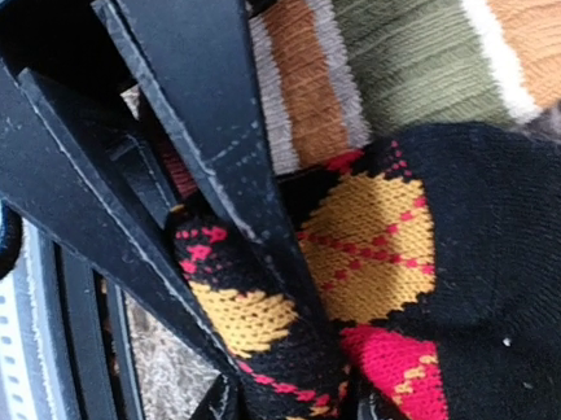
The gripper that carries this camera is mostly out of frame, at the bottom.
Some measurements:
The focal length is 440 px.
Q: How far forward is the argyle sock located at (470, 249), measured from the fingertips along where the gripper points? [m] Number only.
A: 0.007
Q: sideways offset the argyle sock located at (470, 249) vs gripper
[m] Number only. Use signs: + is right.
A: 0.034
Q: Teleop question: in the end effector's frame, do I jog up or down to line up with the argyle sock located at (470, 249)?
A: up
